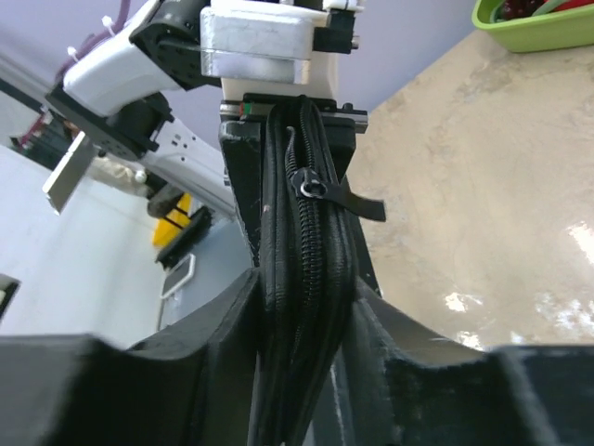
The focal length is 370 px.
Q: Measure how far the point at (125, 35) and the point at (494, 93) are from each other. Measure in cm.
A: around 53.1 cm
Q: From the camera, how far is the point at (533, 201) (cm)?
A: around 45.2 cm
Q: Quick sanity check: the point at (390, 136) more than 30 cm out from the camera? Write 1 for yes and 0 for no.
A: 1
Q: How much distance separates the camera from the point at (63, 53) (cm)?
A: around 64.7 cm
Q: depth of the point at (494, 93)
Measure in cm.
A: around 57.6 cm
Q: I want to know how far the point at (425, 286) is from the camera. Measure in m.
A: around 0.499 m
